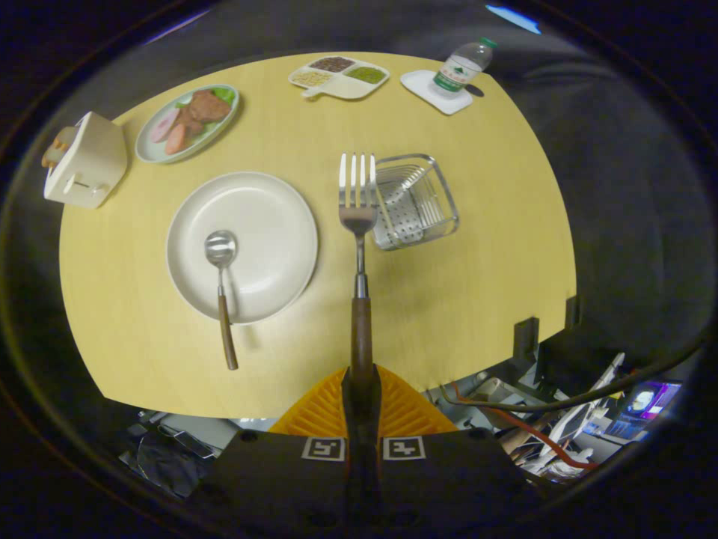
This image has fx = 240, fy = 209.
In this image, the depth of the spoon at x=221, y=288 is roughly 10.3 in.
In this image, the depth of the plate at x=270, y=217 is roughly 11.4 in.
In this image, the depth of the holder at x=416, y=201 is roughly 12.7 in.
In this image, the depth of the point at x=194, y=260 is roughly 10.8 in.
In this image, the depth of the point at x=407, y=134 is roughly 13.2 in.
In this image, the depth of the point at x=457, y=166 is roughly 13.6 in.
